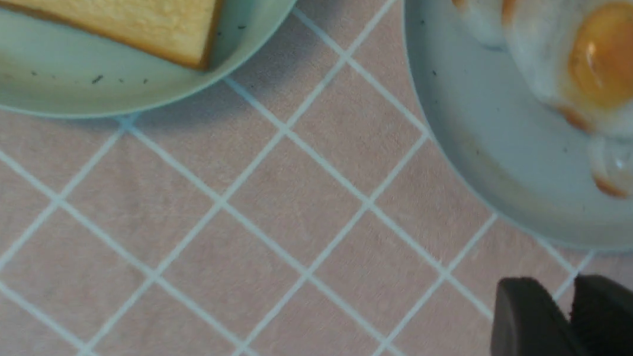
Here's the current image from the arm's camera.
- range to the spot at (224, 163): 0.228 meters.
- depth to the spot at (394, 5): 0.236 meters.
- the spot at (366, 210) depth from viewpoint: 0.237 meters.
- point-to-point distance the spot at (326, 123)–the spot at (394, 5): 0.060 meters.
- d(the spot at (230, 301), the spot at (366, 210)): 0.070 meters.
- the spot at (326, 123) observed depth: 0.233 meters.
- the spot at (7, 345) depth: 0.218 meters.
